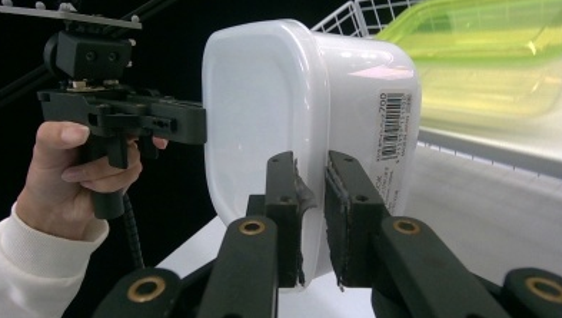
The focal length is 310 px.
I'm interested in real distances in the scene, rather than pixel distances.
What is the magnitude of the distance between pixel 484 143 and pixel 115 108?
0.804 ft

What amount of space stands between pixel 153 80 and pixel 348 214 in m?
1.153

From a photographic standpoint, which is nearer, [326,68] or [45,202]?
[326,68]

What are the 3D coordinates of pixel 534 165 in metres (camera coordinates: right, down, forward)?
(0.149, 0.004, 0.180)

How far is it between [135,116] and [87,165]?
8.1 centimetres

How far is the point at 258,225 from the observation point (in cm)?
7.2

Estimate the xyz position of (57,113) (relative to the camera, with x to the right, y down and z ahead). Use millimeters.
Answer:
(-156, -32, 217)

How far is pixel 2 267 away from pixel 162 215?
998mm

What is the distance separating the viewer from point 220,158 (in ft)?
0.660

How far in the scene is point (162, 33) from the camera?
1059 millimetres

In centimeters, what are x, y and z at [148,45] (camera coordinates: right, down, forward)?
(-44.8, -38.4, 104.9)

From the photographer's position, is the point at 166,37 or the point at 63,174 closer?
the point at 63,174

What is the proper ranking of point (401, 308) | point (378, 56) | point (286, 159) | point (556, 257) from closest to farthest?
point (401, 308)
point (286, 159)
point (378, 56)
point (556, 257)

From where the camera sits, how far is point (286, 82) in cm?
12.7

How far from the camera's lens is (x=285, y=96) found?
5.13 inches

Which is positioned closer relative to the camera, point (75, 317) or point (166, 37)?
point (166, 37)

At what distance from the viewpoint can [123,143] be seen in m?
0.218

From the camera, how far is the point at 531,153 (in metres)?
0.178

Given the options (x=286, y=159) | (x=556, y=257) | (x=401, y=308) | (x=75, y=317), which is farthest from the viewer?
(x=75, y=317)

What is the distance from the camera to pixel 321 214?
0.374 ft

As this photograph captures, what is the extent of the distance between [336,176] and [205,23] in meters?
1.172

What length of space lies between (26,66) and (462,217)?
1169 mm

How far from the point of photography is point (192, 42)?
111.5cm
